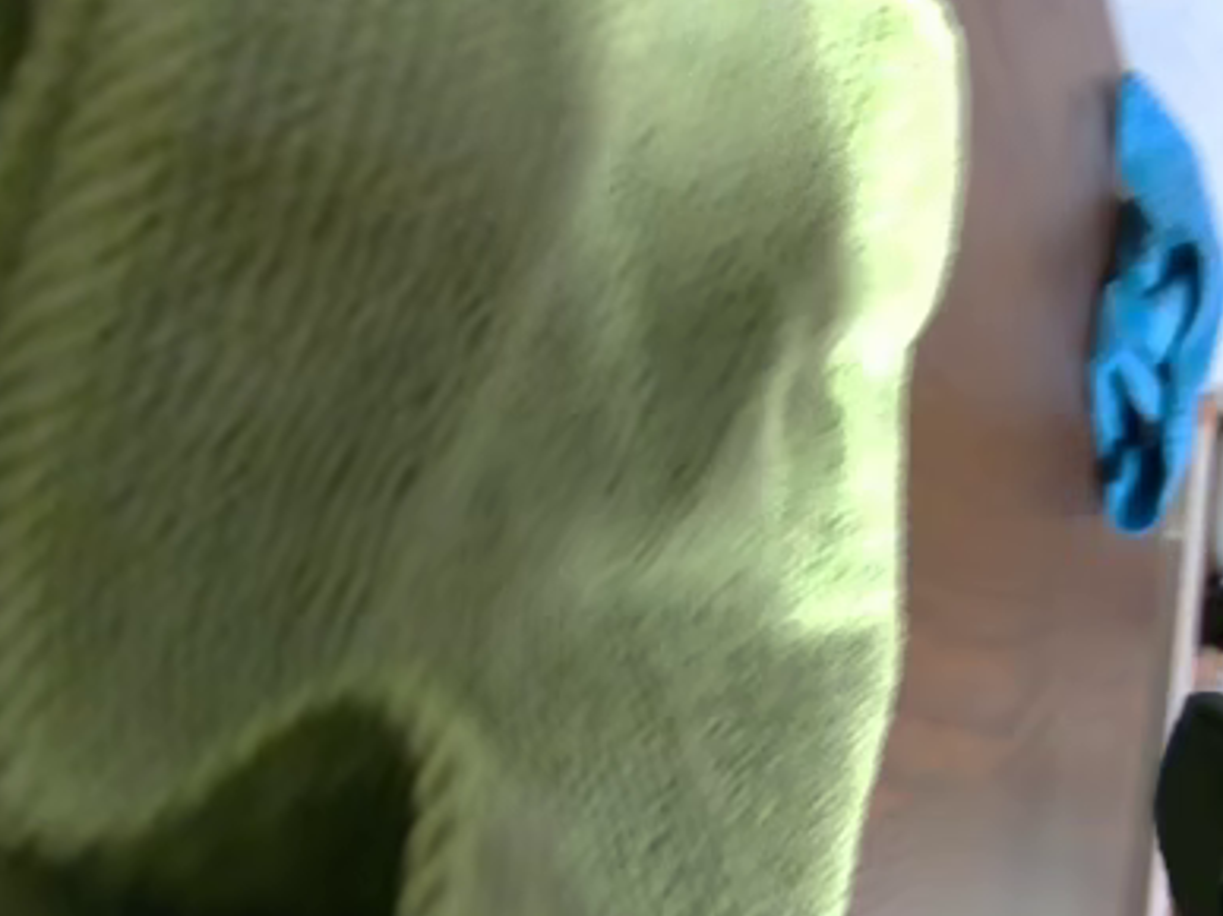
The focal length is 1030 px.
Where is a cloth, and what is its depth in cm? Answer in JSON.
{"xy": [1161, 307], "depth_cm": 50.6}
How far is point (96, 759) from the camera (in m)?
0.074
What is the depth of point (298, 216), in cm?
8.4
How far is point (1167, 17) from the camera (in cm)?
51.6
